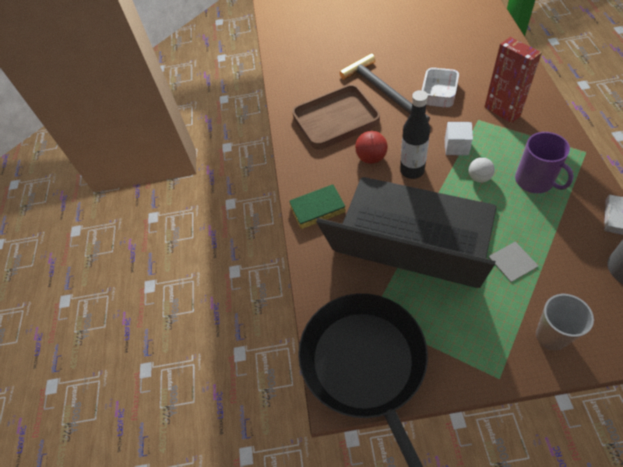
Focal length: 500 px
So how far away from us is the ball at column 481, row 170 in this picture? Say it as you would aloud. Forty-four inches
Find out if the cup at column 565, row 320 is farther than 28 inches from the camera
Return a boolean. True
Pick the farther one: the pan at column 365, row 360 or the spot at column 484, row 215. The spot at column 484, row 215
Tell me whether the laptop at column 417, row 224 is closer to the camera than the spot at column 146, row 167. Return a boolean. True
Tell me how far into the scene the spot at column 404, row 381 sits, measured from the camera. Say it as you would aloud. Thirty-six inches
Depth check: which is nearer the camera, the spot at column 386, row 324 or the spot at column 295, row 402? The spot at column 386, row 324
